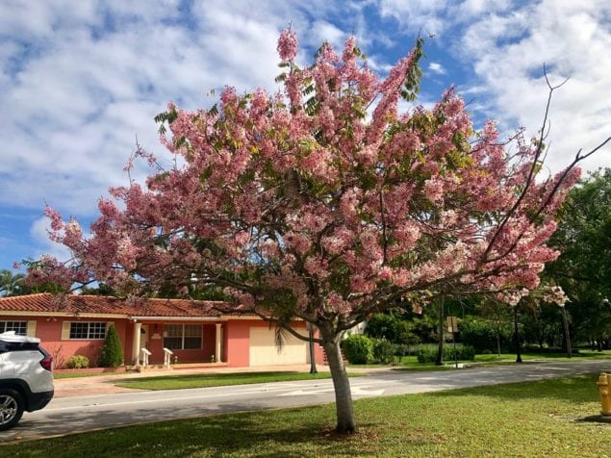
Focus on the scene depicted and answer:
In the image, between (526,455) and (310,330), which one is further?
(310,330)

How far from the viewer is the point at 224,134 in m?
6.66

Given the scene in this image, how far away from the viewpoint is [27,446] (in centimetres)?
839

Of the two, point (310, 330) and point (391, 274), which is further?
point (310, 330)

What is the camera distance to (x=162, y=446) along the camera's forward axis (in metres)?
8.40

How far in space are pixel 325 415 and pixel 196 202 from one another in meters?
6.39

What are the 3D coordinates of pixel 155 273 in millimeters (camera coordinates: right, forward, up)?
(-2419, 8109, -721)

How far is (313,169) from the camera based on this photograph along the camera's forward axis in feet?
22.4

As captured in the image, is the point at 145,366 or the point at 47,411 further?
the point at 145,366

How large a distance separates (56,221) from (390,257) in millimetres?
5205

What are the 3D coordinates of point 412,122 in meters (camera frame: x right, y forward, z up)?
(1.44, 6.79, 1.43)

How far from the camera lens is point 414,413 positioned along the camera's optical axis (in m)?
11.2

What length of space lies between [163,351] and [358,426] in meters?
21.3

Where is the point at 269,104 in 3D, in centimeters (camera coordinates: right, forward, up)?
(-53, 747, 185)

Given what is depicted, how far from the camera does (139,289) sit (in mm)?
7699

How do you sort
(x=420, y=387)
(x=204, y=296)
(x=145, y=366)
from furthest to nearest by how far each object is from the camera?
(x=145, y=366)
(x=420, y=387)
(x=204, y=296)

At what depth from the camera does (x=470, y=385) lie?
1788 cm

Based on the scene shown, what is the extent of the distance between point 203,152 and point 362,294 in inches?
131

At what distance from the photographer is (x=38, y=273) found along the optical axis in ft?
24.7

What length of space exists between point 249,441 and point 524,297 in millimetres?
6473

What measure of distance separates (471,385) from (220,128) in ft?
49.1

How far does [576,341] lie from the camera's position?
5972cm

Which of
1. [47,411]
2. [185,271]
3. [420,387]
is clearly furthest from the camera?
[420,387]
